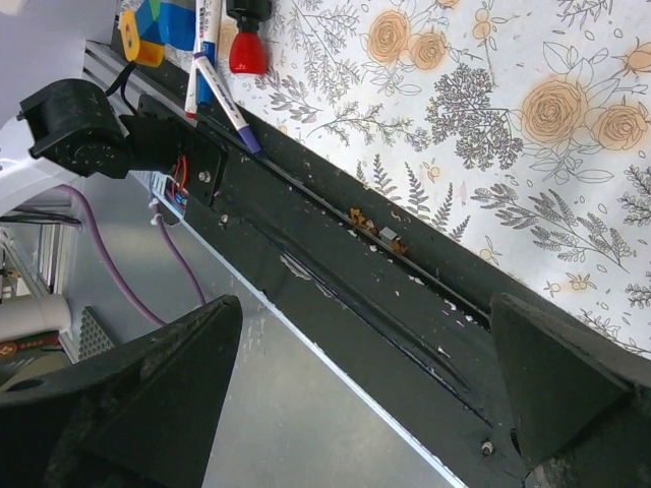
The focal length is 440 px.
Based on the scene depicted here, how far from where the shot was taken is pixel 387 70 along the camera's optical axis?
1.150 feet

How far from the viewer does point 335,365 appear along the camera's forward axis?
414mm

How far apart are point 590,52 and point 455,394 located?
253mm

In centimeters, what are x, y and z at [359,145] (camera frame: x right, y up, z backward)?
(3.0, 8.3, -37.5)

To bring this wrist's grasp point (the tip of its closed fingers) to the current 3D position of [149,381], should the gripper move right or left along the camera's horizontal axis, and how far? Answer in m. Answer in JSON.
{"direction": "left", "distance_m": 0.049}

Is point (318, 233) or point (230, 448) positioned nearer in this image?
point (318, 233)

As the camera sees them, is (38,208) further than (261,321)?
Yes

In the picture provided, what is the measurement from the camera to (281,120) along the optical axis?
17.25 inches

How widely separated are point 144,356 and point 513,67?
0.937ft

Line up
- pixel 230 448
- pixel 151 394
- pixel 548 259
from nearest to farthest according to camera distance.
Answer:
pixel 151 394 < pixel 548 259 < pixel 230 448

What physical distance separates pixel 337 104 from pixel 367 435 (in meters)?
0.30

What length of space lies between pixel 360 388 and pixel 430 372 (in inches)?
3.08

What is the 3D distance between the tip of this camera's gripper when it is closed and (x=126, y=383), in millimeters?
82

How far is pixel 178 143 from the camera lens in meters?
0.54

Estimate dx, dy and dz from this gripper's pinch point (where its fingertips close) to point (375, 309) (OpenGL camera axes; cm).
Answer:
(3.0, -3.7, -22.9)

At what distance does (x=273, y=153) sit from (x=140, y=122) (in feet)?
0.52

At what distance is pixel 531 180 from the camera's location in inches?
11.05

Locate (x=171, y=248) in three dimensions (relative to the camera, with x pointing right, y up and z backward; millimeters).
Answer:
(-194, -6, -579)

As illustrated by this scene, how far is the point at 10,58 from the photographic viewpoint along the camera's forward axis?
0.68 m

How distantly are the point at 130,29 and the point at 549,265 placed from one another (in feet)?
1.82

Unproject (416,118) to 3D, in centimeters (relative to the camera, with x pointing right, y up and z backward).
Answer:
(7.1, 9.7, -33.6)

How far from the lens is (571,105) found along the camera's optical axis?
26.0cm

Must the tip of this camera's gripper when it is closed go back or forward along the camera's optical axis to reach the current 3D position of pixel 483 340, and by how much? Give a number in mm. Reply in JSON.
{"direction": "forward", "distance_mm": 163}

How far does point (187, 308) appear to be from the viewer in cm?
58.6

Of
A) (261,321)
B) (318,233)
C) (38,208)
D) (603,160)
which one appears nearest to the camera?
(603,160)

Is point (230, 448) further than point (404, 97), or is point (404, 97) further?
point (230, 448)

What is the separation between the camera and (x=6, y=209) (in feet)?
1.62
